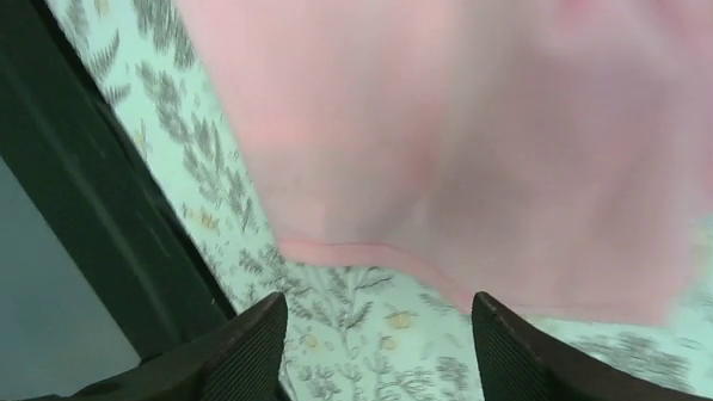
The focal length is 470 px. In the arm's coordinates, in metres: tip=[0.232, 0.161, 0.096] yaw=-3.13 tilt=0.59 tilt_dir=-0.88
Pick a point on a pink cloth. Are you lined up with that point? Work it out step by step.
Pink cloth: pixel (516, 124)
Where the gripper would land: (448, 218)
Offset right in the picture ≈ 0.026 m
Offset up in the picture ≈ 0.046 m
Picture right, in the arm's axes = (cos(yaw), sin(yaw)) = (cos(-3.13), sin(-3.13)) = (-1.000, -0.012)
Picture up, in the arm's axes = (-sin(yaw), cos(yaw)) = (0.012, -1.000)
Move = offset right · picture right + offset up · picture up = 0.026 · (-1.000, -0.012) + 0.046 · (0.012, -1.000) = (-0.025, -0.046) m
Goal = tip + move = (0.232, 0.161) + (-0.025, -0.046) = (0.207, 0.115) m
Distance to move = √((-0.025)² + (-0.046)²) = 0.052 m
Lined up (within 0.02 m)? 0.052 ≥ 0.02, so no
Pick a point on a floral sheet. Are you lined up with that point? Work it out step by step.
Floral sheet: pixel (380, 369)
Where the gripper would land: (448, 218)
Offset right in the picture ≈ -0.037 m
Offset up in the picture ≈ -0.103 m
Picture right, in the arm's axes = (cos(yaw), sin(yaw)) = (cos(-3.13), sin(-3.13)) = (-1.000, -0.012)
Picture up, in the arm's axes = (-sin(yaw), cos(yaw)) = (0.012, -1.000)
Move = offset right · picture right + offset up · picture up = -0.037 · (-1.000, -0.012) + (-0.103) · (0.012, -1.000) = (0.036, 0.103) m
Goal = tip + move = (0.232, 0.161) + (0.036, 0.103) = (0.268, 0.264) m
Distance to move = √(0.036² + 0.103²) = 0.109 m
Lined up (within 0.02 m)? 0.109 ≥ 0.02, so no
